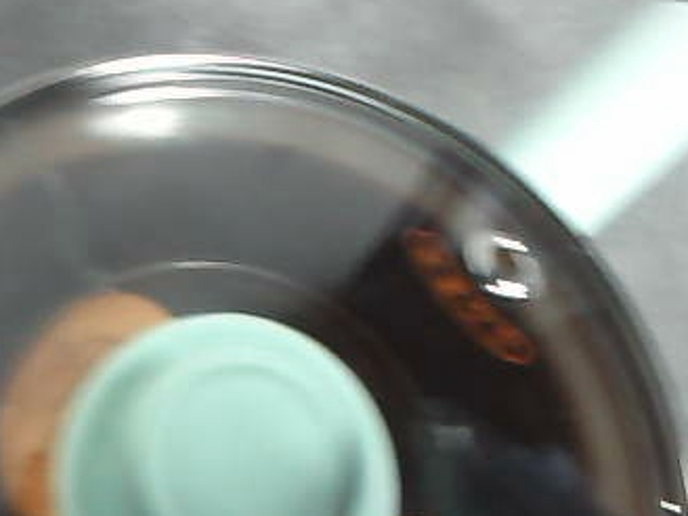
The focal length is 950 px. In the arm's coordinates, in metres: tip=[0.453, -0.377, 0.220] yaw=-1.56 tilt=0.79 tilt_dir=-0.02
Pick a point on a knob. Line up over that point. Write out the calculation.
Knob: pixel (229, 487)
Spot straight below the gripper: (211, 437)
Error right in the picture ≈ 0.002 m
Error up in the picture ≈ -0.006 m
Picture right, in the arm's axes = (cos(yaw), sin(yaw)) = (cos(-1.56), sin(-1.56)) = (0.011, -1.000)
Picture up, in the arm's axes = (-sin(yaw), cos(yaw)) = (1.000, 0.011)
Move = error right × picture right + error up × picture up = 0.002 × (0.011, -1.000) + (-0.006) × (1.000, 0.011) = (-0.006, -0.002) m
New position = tip + move = (0.453, -0.377) + (-0.006, -0.002) = (0.447, -0.379) m
Distance to move = √((-0.006)² + (-0.002)²) = 0.006 m
Lined up to begin with (within 0.02 m)? 0.006 < 0.02, so yes
